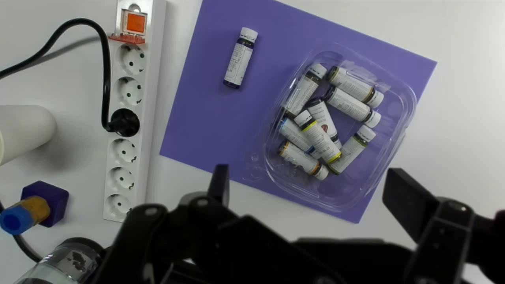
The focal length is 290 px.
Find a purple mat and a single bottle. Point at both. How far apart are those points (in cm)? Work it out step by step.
Purple mat: pixel (201, 118), depth ≈ 42.4 cm
Single bottle: pixel (239, 59), depth ≈ 37.8 cm
Offset across the image ≈ 9.3 cm
Depth offset = 42.4 − 37.8 = 4.6 cm
Distance = √(offset across the image² + depth offset²) = √(9.3² + 4.6²) = 10.4 cm
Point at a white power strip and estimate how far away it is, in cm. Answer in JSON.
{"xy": [132, 165], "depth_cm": 41.1}
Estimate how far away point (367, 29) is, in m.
0.386
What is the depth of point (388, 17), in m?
0.382
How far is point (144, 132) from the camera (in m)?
0.405
